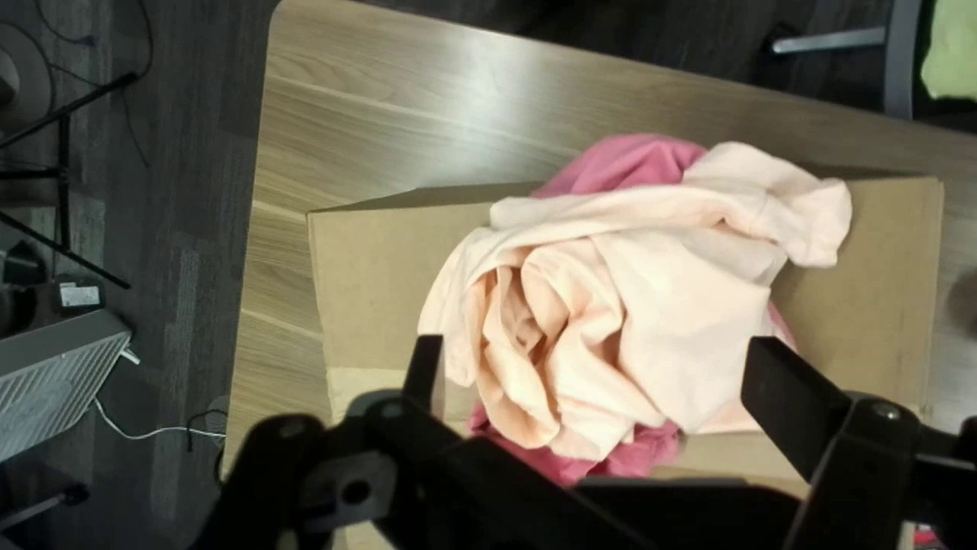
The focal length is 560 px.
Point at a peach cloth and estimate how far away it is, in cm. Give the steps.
Location: (687, 305)
Edge pixels: (616, 191), (675, 425)
Apparent size = sqrt((675 - 616)^2 + (425 - 191)^2) = 241 px
Actual size ≈ 15.1 cm
Distance = focal length * actual size / apparent size = 560 * 15.1 / 241 = 35.1 cm
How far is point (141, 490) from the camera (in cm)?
196.0
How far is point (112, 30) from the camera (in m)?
1.583
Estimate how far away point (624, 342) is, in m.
0.342
